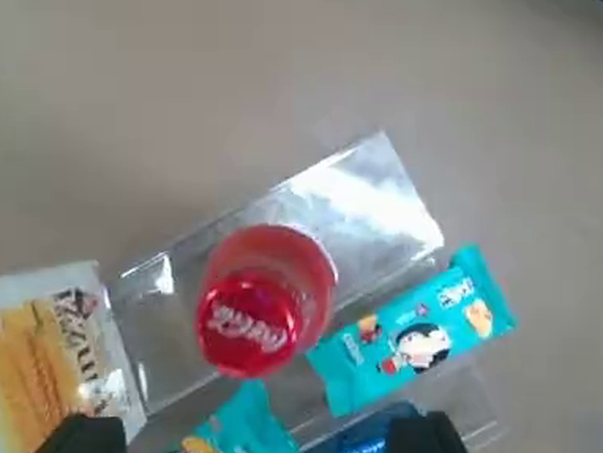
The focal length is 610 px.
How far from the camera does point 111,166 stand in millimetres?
487

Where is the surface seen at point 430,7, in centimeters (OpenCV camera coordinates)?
(10.1, -17.3, 48.3)

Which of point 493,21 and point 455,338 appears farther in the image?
point 493,21

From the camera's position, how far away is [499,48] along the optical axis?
0.483 metres

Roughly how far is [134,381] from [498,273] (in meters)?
0.295

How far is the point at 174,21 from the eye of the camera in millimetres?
484

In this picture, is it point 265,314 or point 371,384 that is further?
point 371,384

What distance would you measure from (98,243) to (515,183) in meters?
0.336

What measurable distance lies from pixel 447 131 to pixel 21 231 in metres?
0.350

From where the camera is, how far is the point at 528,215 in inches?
19.12

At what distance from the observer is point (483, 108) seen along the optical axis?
19.06 inches

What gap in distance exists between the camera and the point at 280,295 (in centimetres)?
15.2

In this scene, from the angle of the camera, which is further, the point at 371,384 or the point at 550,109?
the point at 550,109

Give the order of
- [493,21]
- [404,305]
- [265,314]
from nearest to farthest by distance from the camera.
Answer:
1. [265,314]
2. [404,305]
3. [493,21]

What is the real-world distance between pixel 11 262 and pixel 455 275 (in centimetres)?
34.9

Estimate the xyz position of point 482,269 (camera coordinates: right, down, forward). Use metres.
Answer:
(0.108, 0.026, 0.364)

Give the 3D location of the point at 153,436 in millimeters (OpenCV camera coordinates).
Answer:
(-110, 156, 450)

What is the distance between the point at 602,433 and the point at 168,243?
38.1 cm

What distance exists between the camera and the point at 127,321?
0.341 m

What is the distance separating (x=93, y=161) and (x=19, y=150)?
6.1 centimetres

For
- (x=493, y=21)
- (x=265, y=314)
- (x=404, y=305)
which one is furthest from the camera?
(x=493, y=21)

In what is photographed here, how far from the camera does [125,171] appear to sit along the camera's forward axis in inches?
19.18

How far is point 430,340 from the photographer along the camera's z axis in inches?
14.20
